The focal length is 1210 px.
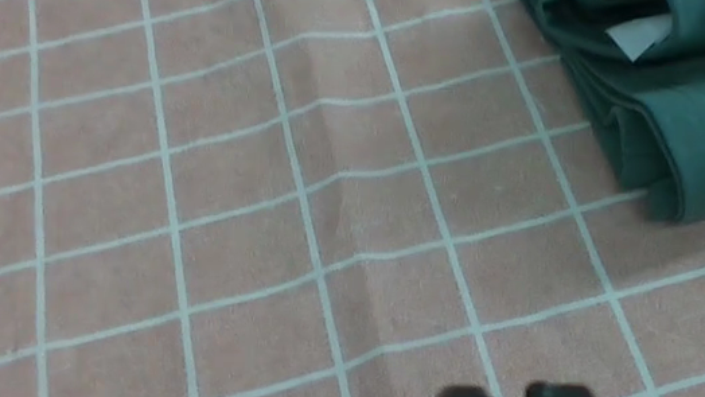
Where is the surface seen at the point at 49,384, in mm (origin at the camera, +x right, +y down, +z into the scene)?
(-98, 61, 414)

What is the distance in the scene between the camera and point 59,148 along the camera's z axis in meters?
0.488

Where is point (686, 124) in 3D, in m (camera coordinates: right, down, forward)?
(0.113, -0.025, 0.400)

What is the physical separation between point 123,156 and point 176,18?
8.0 cm

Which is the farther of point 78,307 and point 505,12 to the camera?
point 505,12

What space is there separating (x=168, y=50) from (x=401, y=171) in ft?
0.413

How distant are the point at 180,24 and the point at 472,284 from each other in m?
0.191

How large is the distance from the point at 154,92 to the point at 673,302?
0.227m

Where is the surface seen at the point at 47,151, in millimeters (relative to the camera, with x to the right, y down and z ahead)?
(-117, -18, 488)

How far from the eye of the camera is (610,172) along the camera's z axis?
43.8cm

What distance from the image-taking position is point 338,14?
1.689 ft

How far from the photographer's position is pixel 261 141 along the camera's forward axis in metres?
0.474

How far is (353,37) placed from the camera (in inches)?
19.89

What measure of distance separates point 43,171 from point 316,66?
0.112 meters

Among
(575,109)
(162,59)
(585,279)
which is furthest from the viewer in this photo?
(162,59)

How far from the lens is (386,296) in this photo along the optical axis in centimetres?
41.6

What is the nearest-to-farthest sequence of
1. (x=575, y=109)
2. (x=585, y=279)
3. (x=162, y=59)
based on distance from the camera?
(x=585, y=279)
(x=575, y=109)
(x=162, y=59)

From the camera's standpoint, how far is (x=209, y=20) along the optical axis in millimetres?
526

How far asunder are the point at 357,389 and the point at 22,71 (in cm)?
21.8

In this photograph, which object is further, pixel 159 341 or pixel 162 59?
pixel 162 59

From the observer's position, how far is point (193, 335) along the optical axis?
0.419 m

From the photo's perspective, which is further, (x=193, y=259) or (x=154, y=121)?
(x=154, y=121)

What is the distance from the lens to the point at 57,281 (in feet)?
1.456
